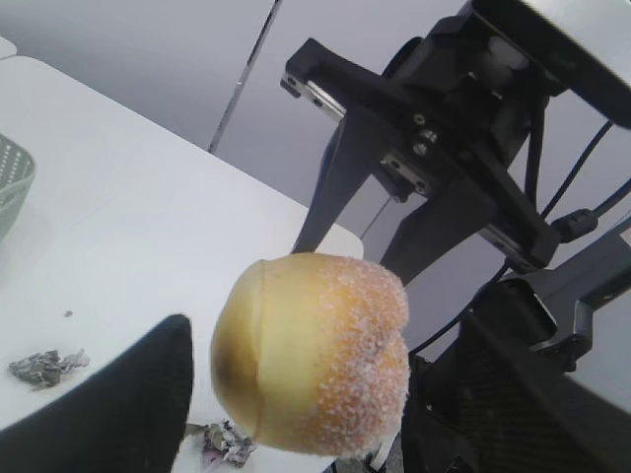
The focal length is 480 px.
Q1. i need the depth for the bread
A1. about 10.6 centimeters

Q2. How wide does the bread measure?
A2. about 5.0 centimeters

